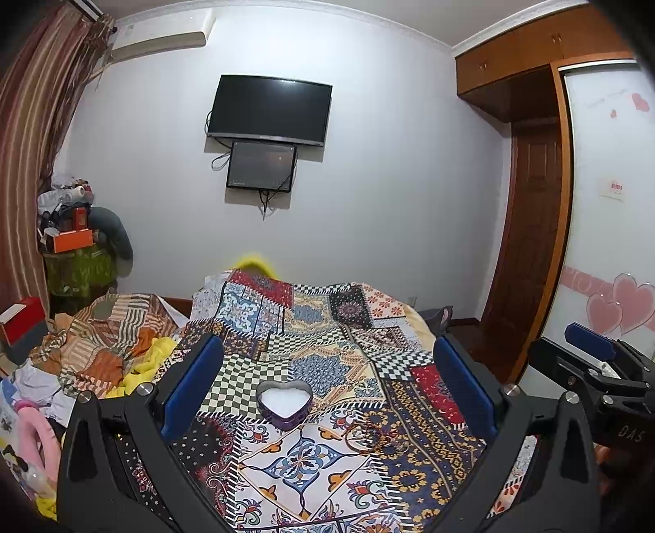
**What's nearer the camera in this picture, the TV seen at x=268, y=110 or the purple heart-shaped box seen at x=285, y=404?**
purple heart-shaped box

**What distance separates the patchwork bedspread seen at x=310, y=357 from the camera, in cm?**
54.7

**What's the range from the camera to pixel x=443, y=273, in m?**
1.963

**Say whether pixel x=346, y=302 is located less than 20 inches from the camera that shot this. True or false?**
false

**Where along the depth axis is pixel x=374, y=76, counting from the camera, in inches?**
56.3

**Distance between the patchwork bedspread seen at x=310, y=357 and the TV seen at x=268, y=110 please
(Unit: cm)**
142.1

